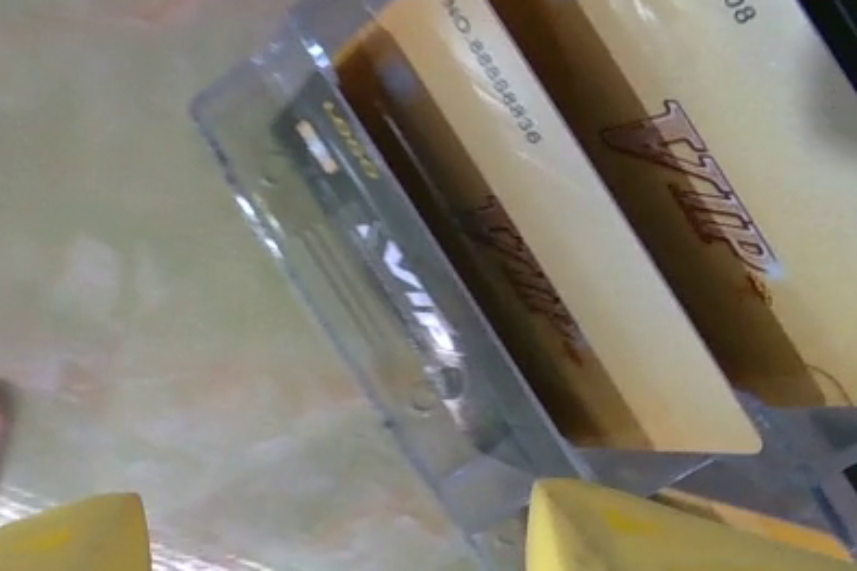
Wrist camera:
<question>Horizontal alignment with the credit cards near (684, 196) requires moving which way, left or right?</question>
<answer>Right.</answer>
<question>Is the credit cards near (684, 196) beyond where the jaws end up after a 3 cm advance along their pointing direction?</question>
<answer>Yes.</answer>
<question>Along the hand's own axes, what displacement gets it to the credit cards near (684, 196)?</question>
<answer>Right: 5.1 cm, up: 2.1 cm, forward: 4.1 cm.</answer>
